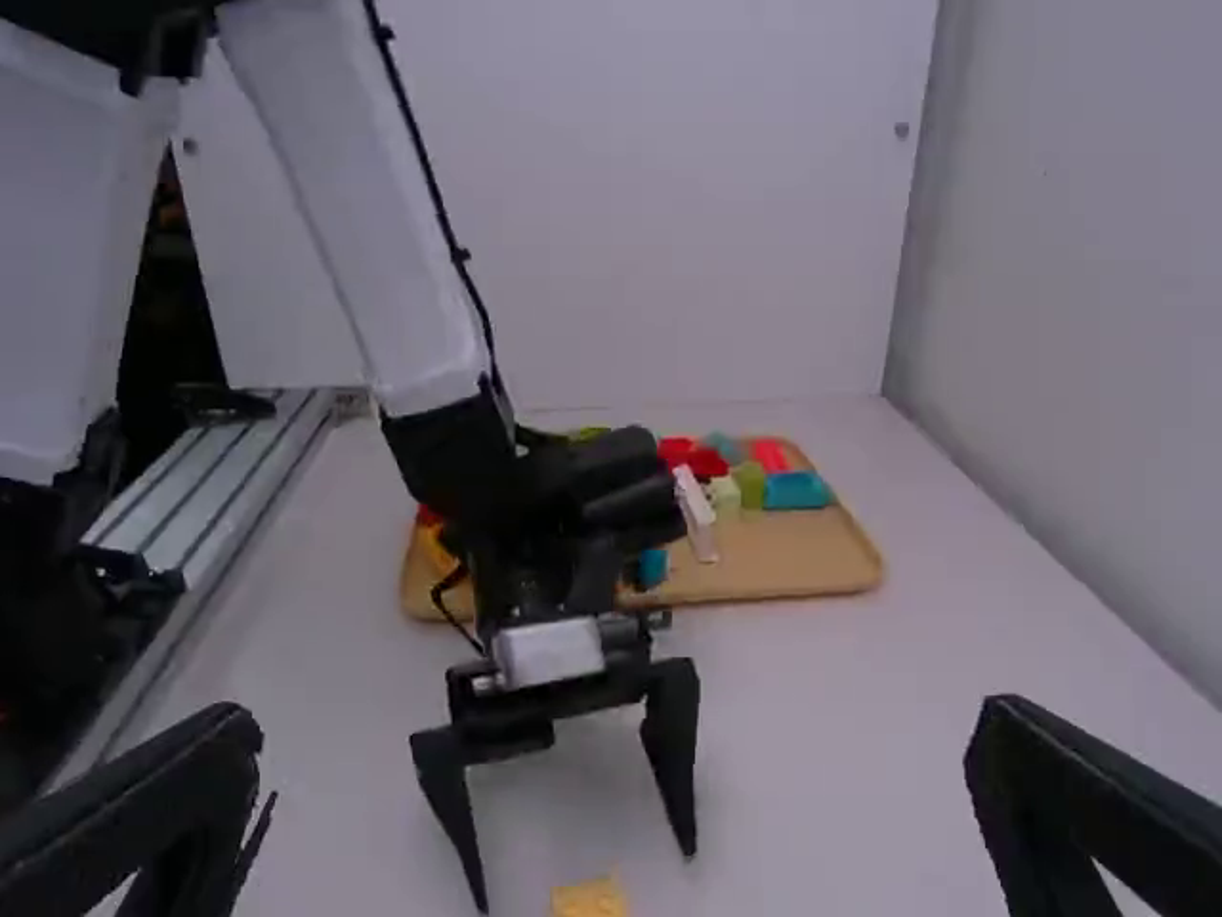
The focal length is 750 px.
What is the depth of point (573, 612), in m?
0.318
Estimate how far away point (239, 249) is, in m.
0.791
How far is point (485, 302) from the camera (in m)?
0.840
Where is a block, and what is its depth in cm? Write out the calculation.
Position in the image: (795, 488)
Edge pixels: (766, 490), (829, 490)
Apparent span = 829 - 766 = 63 px
Actual span ≈ 5.7 cm
Distance from the camera = focal length * actual span / apparent span = 750 * 5.7 / 63 = 67.9 cm
